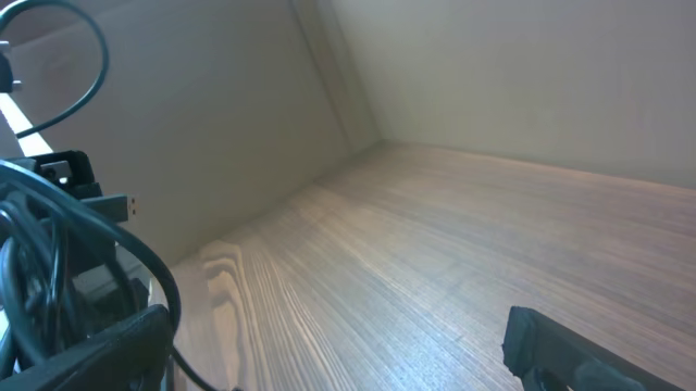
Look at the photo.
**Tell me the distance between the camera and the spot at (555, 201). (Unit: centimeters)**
56.0

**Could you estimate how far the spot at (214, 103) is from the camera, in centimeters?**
91.9

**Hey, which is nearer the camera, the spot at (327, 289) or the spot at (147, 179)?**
spot at (327, 289)

